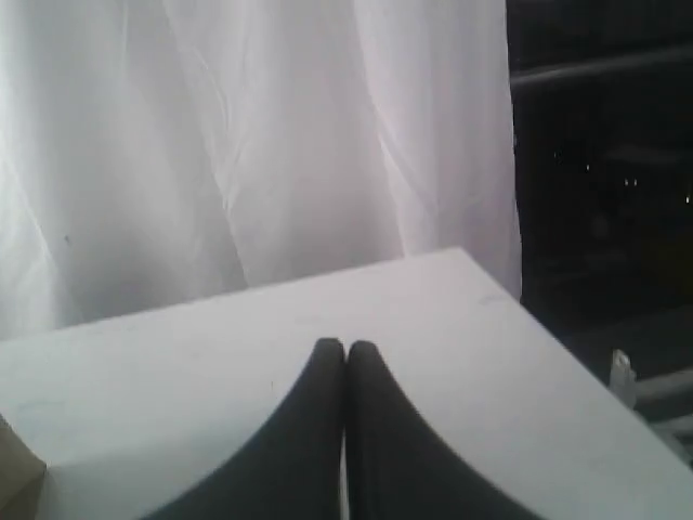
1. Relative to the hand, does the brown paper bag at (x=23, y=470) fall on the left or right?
left
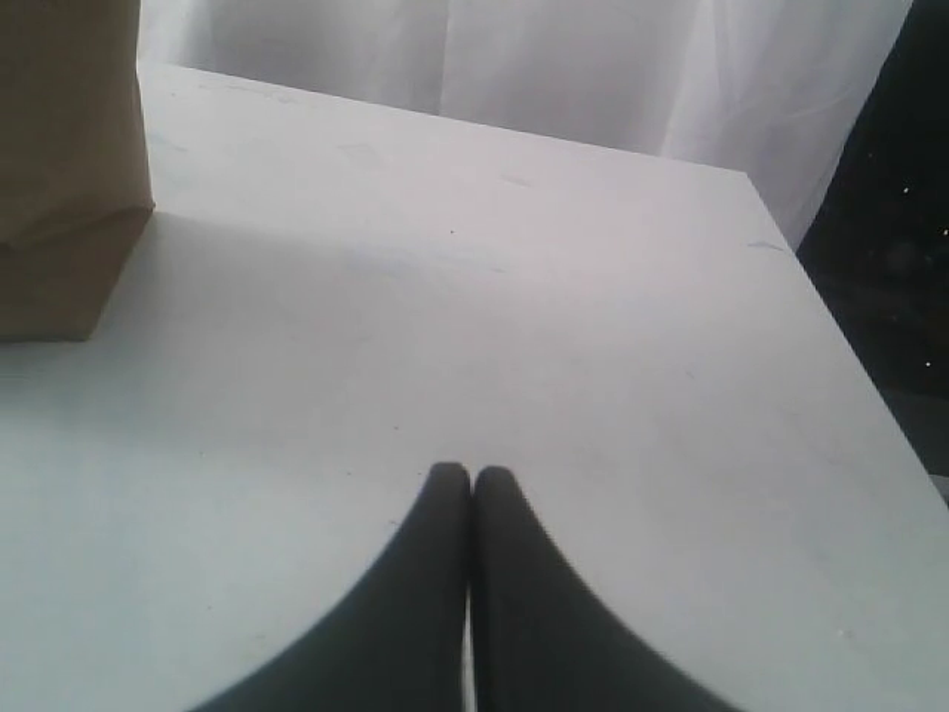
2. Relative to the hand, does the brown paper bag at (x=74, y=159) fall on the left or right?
left
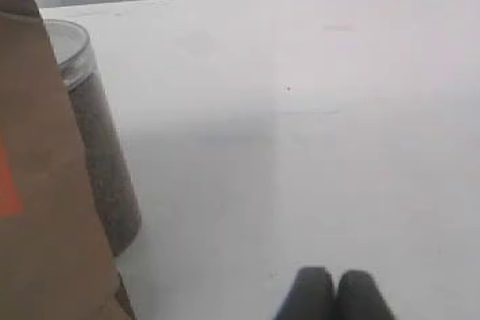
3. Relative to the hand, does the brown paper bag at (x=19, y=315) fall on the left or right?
left
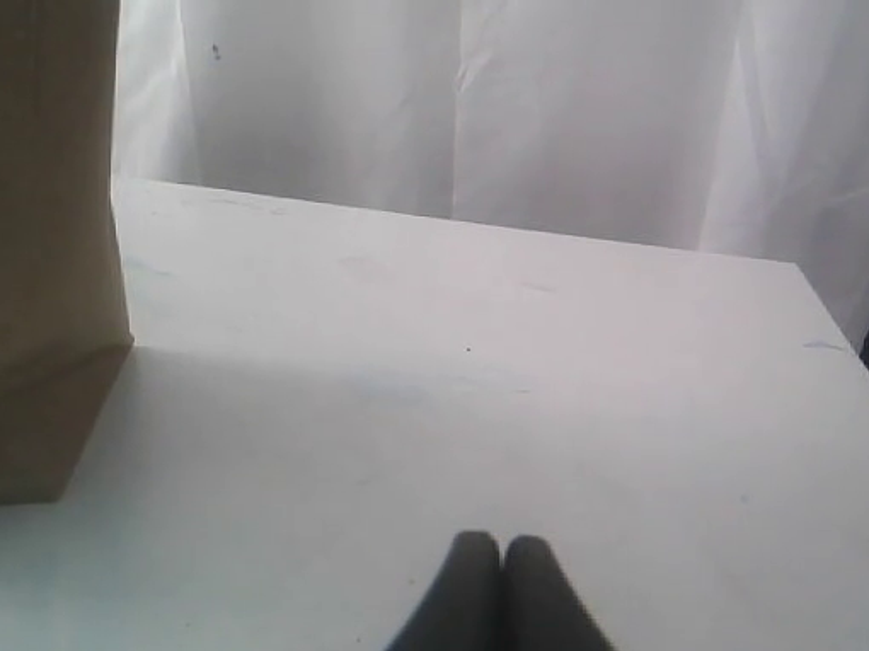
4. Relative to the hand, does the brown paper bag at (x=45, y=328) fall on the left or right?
left
